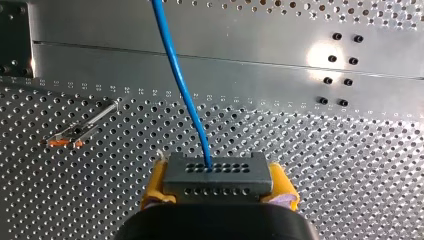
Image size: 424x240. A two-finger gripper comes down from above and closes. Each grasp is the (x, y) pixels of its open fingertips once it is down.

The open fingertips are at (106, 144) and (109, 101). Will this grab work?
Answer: No

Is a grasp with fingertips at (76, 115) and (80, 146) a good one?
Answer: Yes

